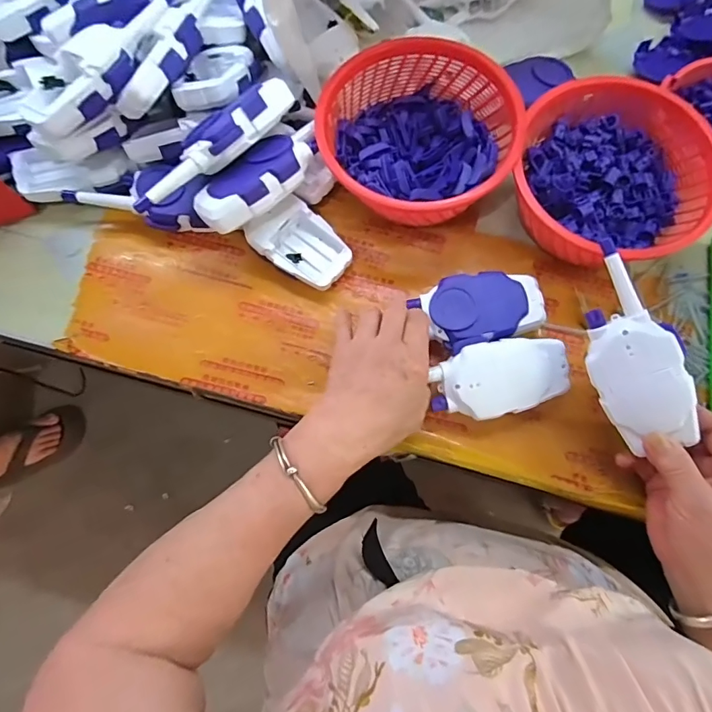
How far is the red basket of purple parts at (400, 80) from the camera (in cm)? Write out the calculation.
Endpoints: (315, 131), (523, 131)
Real size: about 20.4 cm
Size in pixels = 523 - 315 = 208 px
Focal length: about 450 px
Depth = focal length * real size / size in pixels = 450 * 20.4 / 208 = 44.1 cm
